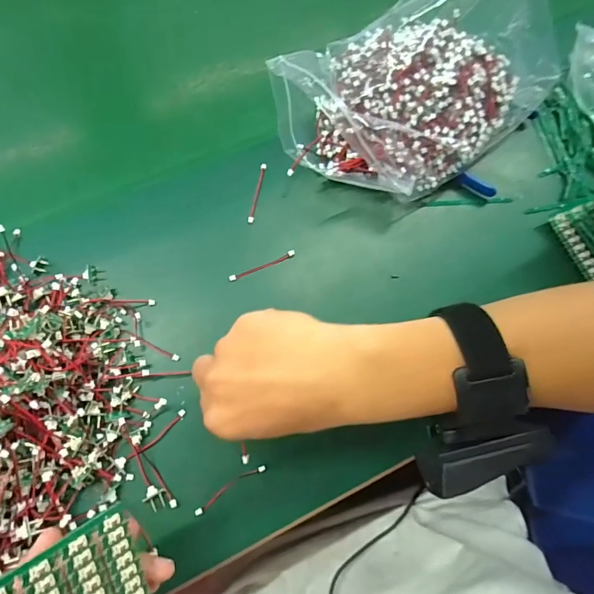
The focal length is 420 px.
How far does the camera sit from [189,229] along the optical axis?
35.7 centimetres

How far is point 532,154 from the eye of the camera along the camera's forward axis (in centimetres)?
41.2

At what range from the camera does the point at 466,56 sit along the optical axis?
13.72 inches

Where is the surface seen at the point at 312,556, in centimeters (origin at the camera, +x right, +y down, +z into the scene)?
(1.4, 25.4, 39.9)

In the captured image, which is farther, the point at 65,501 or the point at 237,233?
the point at 237,233

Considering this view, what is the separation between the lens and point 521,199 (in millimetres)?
390

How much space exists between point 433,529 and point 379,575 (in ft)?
0.230

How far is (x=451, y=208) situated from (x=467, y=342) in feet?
0.681

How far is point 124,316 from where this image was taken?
0.323 m

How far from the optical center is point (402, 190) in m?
0.348

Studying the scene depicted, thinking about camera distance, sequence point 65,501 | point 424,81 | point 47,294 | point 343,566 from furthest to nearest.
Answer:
point 343,566
point 424,81
point 47,294
point 65,501

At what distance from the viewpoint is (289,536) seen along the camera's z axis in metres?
0.403

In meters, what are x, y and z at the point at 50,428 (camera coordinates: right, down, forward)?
(-0.163, 0.087, 0.262)

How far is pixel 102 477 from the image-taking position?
10.99 inches

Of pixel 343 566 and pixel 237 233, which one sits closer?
pixel 237 233

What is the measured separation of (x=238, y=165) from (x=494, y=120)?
0.218 meters

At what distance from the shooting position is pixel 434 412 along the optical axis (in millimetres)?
214

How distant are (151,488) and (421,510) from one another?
0.294m

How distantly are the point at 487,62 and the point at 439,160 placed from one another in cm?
8.0

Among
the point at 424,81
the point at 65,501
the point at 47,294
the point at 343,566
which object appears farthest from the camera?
the point at 343,566

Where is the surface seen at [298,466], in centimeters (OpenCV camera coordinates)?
(0.1, 13.7, 32.9)

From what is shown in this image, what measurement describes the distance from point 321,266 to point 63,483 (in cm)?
25.5

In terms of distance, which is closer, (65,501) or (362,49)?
(65,501)
